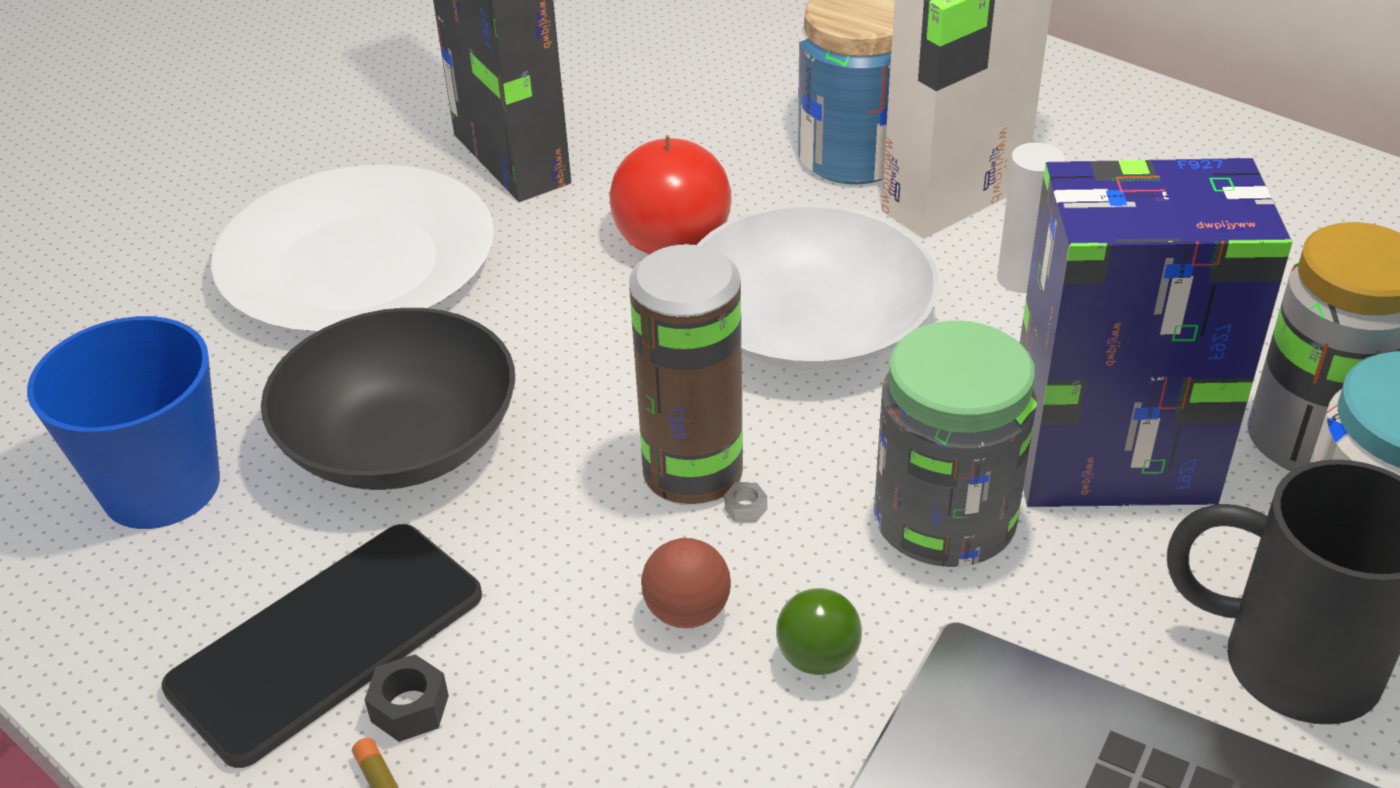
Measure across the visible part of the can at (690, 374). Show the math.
Physical size ≈ 5.1 cm
Opposite edges: (636, 375), (741, 374)
Size in the image = √((741 − 636)² + (375 − 374)²) = 105 px
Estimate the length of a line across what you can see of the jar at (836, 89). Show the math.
Physical size ≈ 5.9 cm
Opposite edges: (798, 87), (888, 93)
Size in the image = √((888 − 798)² + (93 − 87)²) = 90 px
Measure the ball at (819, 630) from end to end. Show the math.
Physical size ≈ 3.8 cm
Opposite edges: (819, 588), (819, 674)
Size in the image = 674 − 588 = 86 px
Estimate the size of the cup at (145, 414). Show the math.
Physical size ≈ 10.8 cm
Opposite edges: (85, 329), (207, 501)
Size in the image = √((207 − 85)² + (501 − 329)²) = 211 px
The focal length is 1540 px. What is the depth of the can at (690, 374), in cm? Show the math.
Distance = focal length × physical size / size in the image = 1540 × 5.1 / 105 = 74.8 cm
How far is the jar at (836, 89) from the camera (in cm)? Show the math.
Distance = focal length × physical size / size in the image = 1540 × 5.9 / 90 = 101.0 cm
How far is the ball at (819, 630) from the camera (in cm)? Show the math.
Distance = focal length × physical size / size in the image = 1540 × 3.8 / 86 = 68.0 cm
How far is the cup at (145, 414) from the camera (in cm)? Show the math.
Distance = focal length × physical size / size in the image = 1540 × 10.8 / 211 = 78.8 cm
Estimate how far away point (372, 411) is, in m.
0.854
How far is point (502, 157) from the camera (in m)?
1.002
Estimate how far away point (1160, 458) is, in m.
0.766
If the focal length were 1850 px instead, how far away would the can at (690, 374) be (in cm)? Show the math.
Distance = focal length × physical size / size in the image = 1850 × 5.1 / 105 = 89.9 cm
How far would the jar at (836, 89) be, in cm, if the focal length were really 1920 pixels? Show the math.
Distance = focal length × physical size / size in the image = 1920 × 5.9 / 90 = 125.9 cm
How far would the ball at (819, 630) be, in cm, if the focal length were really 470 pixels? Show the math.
Distance = focal length × physical size / size in the image = 470 × 3.8 / 86 = 20.8 cm
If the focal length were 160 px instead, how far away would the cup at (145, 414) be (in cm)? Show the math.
Distance = focal length × physical size / size in the image = 160 × 10.8 / 211 = 8.2 cm
